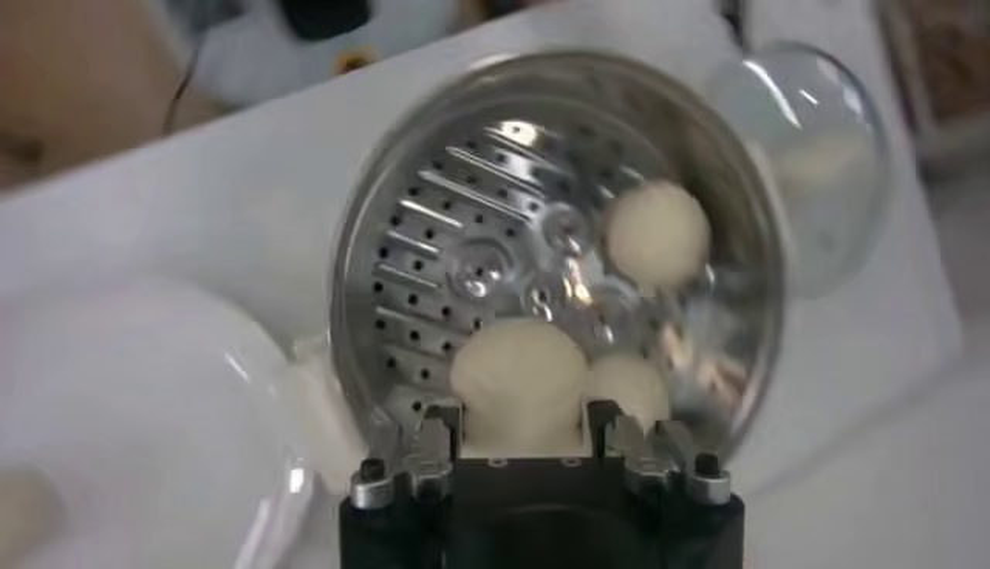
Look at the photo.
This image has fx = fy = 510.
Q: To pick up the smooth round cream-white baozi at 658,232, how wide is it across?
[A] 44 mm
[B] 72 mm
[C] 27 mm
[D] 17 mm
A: [B] 72 mm
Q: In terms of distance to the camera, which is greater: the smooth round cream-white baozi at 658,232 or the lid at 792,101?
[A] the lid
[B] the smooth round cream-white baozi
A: [A] the lid
